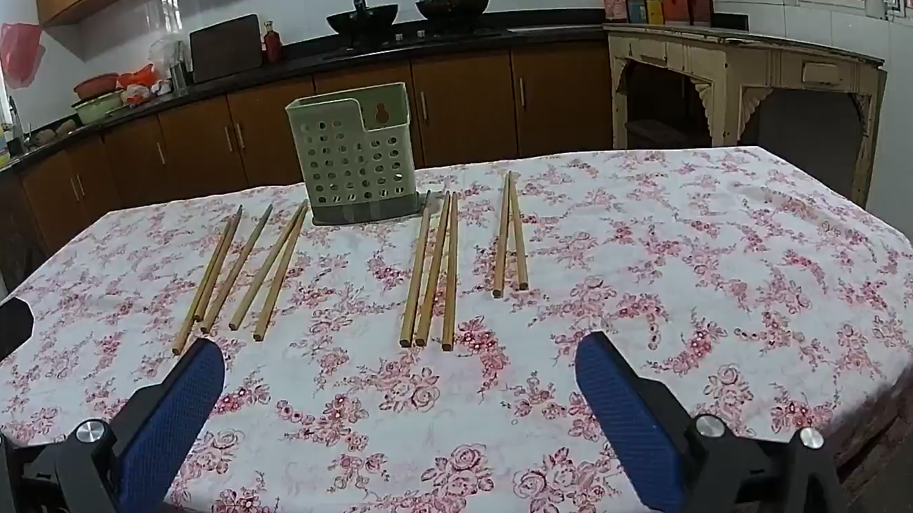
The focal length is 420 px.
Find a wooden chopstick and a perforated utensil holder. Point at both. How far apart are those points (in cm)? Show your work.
Wooden chopstick: pixel (426, 216), depth ≈ 48.2 cm
Perforated utensil holder: pixel (353, 145), depth ≈ 45.3 cm
Gap in the image plane ≈ 11.1 cm
Depth gap = 48.2 − 45.3 = 2.9 cm
Distance = √(gap in the image plane² + depth gap²) = √(11.1² + 2.9²) = 11.5 cm
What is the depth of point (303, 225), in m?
0.511
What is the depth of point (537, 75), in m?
1.514
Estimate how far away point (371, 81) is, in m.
1.566
